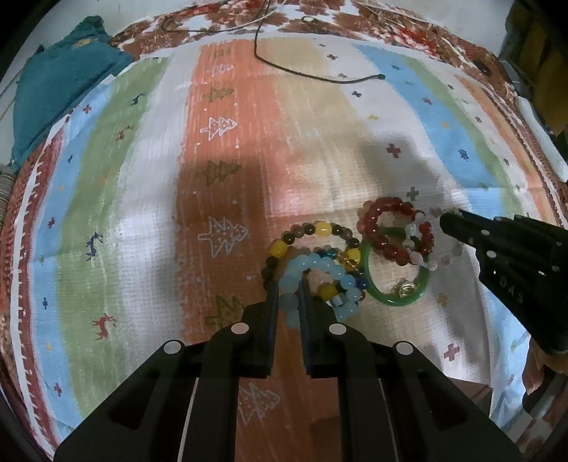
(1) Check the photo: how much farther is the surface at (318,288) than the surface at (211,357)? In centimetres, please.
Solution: The surface at (318,288) is farther by 10.8 centimetres.
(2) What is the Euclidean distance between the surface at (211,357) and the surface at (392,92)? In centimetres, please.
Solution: ~38.4 centimetres
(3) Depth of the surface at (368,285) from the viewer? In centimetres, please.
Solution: The surface at (368,285) sits about 16.5 centimetres away.
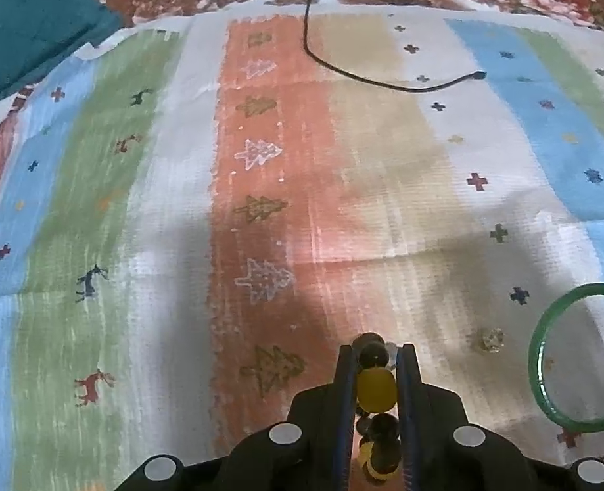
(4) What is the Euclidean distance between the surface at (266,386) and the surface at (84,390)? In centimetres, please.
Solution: ~13.8 centimetres
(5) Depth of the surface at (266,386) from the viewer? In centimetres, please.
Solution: The surface at (266,386) sits about 24.6 centimetres away.
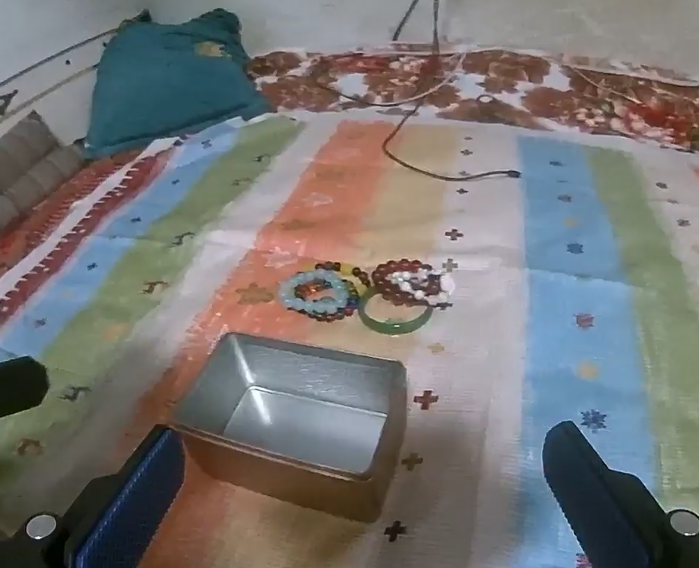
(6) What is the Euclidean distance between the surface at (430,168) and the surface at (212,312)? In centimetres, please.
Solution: ~37.9 centimetres
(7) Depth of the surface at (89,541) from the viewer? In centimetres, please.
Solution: The surface at (89,541) sits about 6.3 centimetres away.
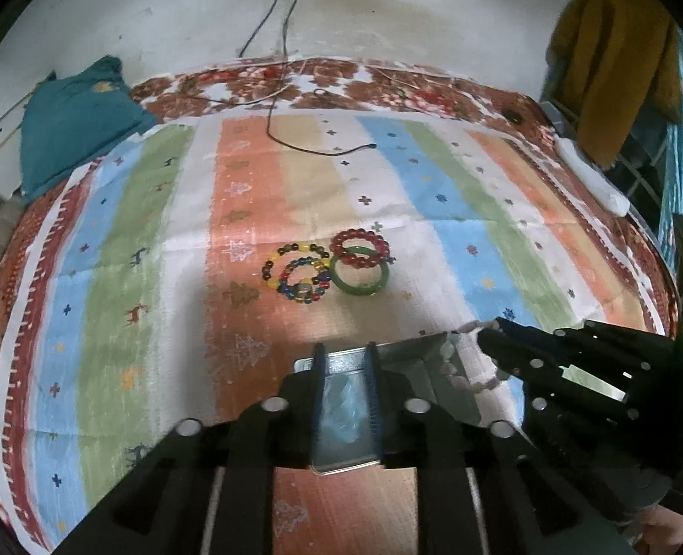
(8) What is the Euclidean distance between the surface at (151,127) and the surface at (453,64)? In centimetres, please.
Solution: ~106.6 centimetres
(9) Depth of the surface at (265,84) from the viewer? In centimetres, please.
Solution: The surface at (265,84) sits about 65.2 centimetres away.
